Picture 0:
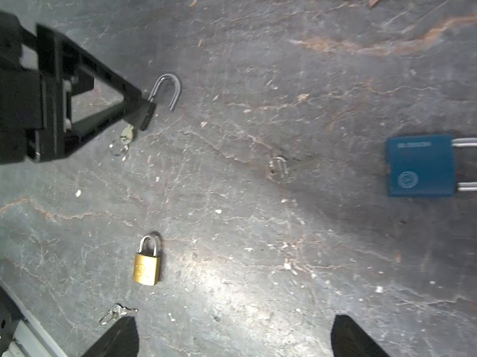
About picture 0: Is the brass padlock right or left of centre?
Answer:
Left.
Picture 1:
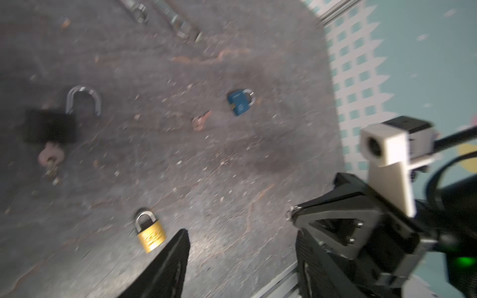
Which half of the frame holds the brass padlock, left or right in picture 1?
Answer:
Left.
